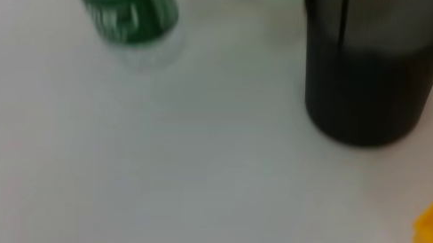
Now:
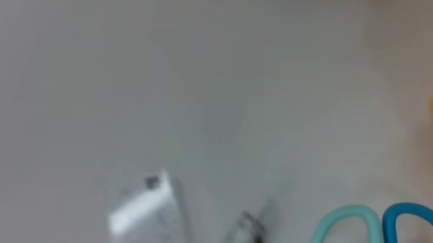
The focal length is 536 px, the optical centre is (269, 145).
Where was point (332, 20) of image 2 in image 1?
[342, 179]
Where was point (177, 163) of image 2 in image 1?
out of view
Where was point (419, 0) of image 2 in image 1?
[401, 164]
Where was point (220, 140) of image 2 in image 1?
out of view
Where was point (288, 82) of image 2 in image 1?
[314, 224]
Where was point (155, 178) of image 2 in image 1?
out of view
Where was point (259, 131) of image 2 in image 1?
out of view
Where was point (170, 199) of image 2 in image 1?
out of view
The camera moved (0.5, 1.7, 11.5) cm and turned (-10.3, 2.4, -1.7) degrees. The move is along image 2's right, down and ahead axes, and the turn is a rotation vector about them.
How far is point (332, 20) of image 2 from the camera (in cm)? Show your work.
Match in image 1: (342, 179)
Lens distortion: small
With the camera's turn undone = (342, 179) rotated by (10.3, -2.4, 1.7) degrees = (320, 84)
Disparity in y = 84 - 20 = 64 px
Pixels from centre = 84 - 145 = -61 px
Depth = (focal length × move down - pixels from centre × move ahead) / disparity = (536 × 1.7 - (-61) × 11.5) / 64 = (911.2 - (-701.5)) / 64 = 1612.7 / 64 = 25.2 cm
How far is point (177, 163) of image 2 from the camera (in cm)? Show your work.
Match in image 1: out of view, so can't triangulate
Depth ≈ 22.8 cm
